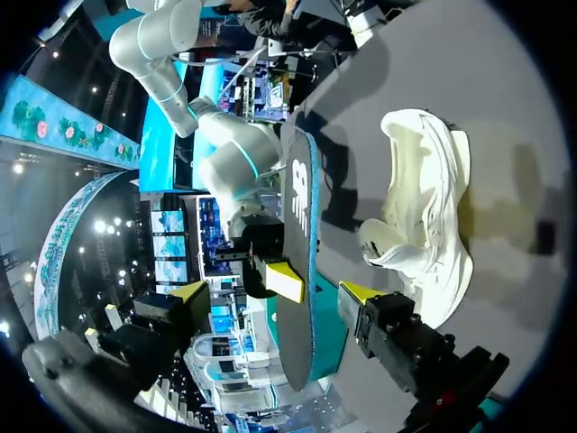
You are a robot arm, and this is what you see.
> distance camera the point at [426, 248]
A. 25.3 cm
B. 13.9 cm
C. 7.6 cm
B. 13.9 cm
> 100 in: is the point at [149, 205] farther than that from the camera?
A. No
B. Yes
B. Yes
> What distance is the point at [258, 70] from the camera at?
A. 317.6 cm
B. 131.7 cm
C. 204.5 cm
C. 204.5 cm
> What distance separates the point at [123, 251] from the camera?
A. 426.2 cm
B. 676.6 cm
A. 426.2 cm
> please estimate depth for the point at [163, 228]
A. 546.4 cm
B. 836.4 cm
A. 546.4 cm
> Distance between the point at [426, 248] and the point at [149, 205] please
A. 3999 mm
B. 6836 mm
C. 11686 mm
B. 6836 mm
